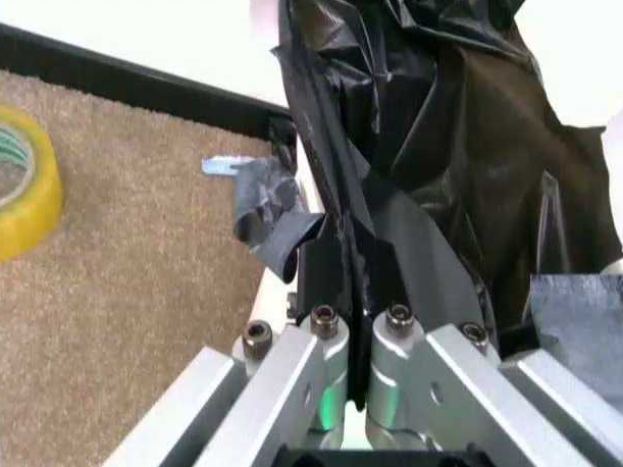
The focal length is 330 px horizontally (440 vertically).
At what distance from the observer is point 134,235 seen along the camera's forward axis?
38.2 centimetres

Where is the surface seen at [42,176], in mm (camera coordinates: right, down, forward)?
(-274, -43, 330)

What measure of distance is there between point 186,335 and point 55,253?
15.0cm

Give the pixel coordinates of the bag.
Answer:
(448, 107)

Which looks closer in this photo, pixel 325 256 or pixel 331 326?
pixel 331 326

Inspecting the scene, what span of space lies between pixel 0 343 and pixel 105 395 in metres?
0.097

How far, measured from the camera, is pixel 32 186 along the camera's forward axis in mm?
323

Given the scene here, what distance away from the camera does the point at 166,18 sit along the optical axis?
1.256 feet

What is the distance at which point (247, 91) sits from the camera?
1.524 feet

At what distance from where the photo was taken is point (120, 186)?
39.9 cm

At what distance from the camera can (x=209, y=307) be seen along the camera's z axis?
384 mm

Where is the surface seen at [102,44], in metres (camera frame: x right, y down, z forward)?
(-0.253, -0.172, 0.394)

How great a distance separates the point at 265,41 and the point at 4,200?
0.302 meters

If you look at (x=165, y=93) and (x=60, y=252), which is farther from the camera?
(x=165, y=93)

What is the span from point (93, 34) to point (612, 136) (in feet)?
2.633

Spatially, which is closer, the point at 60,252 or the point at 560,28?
the point at 60,252

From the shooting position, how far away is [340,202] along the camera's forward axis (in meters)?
0.130

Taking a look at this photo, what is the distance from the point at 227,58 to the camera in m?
0.426
